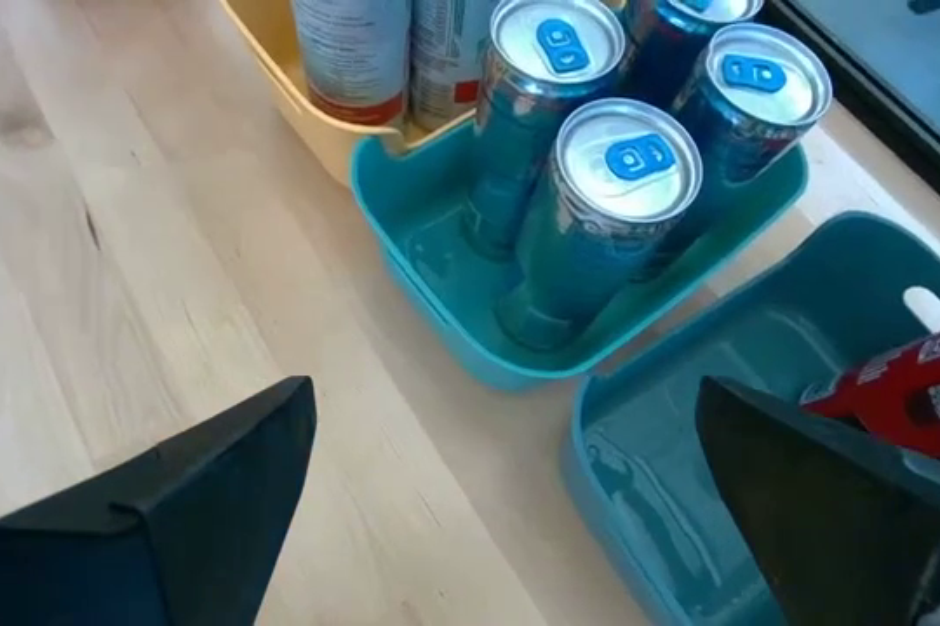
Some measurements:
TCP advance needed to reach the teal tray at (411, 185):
0.213 m
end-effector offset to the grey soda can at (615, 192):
right: 0.040 m, then up: 0.027 m, then forward: 0.094 m
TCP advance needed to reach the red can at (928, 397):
0.101 m
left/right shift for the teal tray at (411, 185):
left: 0.039 m
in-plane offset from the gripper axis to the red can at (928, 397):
right: 0.175 m, then down: 0.055 m
